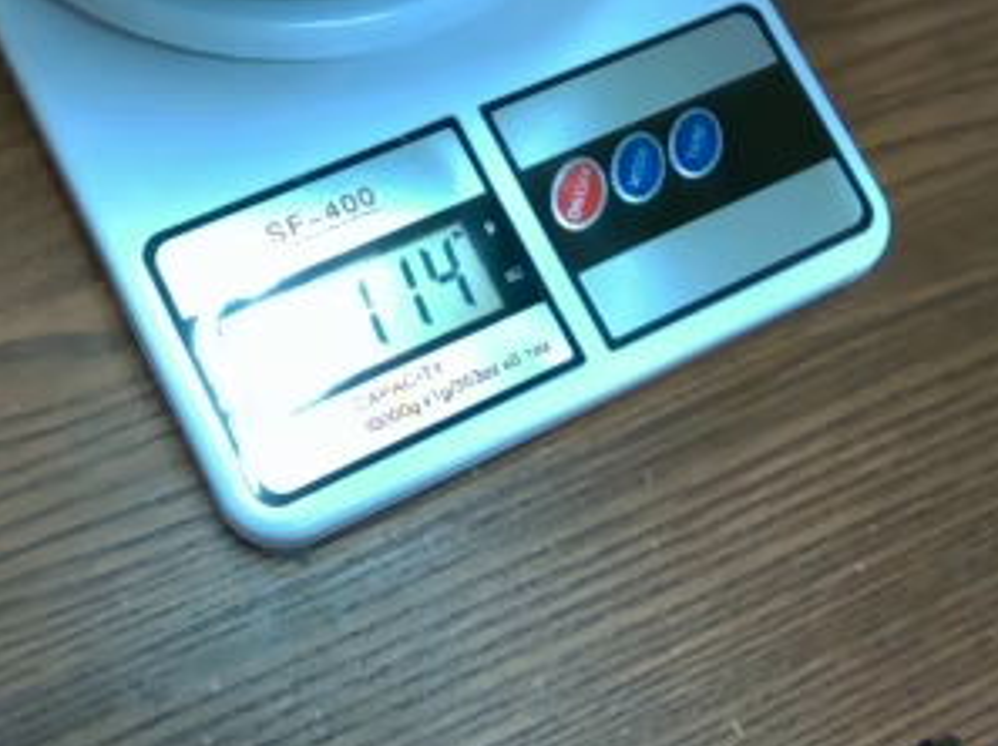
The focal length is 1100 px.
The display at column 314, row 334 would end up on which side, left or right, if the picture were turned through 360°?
Left.
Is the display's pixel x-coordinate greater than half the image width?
No.
